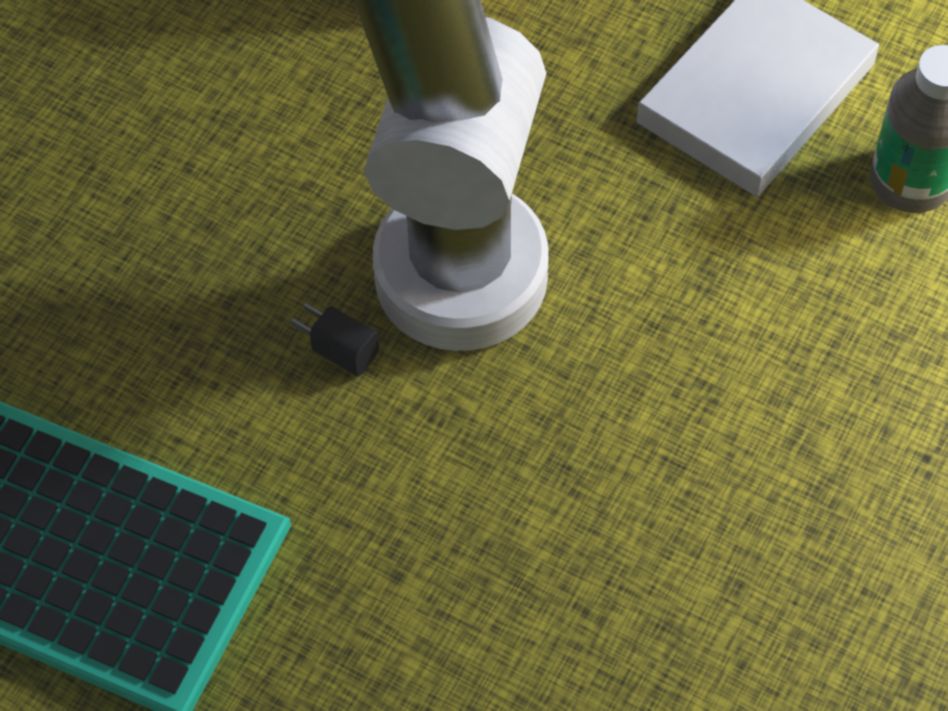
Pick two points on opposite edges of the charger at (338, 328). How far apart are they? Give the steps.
Actual span ≈ 2.9 cm
Opposite edges: (322, 356), (347, 314)
Span in pixels = √((347 − 322)² + (356 − 314)²) = 49 px
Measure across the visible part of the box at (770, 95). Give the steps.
Actual span ≈ 9.8 cm
Opposite edges: (702, 35), (813, 132)
Span in pixels = √((813 − 702)² + (132 − 35)²) = 147 px
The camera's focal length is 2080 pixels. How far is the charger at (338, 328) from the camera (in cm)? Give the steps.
Distance = focal length × actual span / span in pixels = 2080 × 2.9 / 49 = 123.1 cm
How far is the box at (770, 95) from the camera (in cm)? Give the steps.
Distance = focal length × actual span / span in pixels = 2080 × 9.8 / 147 = 138.7 cm
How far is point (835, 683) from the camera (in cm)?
114.4
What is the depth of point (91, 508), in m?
1.184
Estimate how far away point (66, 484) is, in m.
1.192
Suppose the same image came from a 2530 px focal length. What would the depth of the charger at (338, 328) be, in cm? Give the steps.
Distance = focal length × actual span / span in pixels = 2530 × 2.9 / 49 = 149.7 cm
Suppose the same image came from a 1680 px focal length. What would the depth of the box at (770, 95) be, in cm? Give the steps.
Distance = focal length × actual span / span in pixels = 1680 × 9.8 / 147 = 112.0 cm
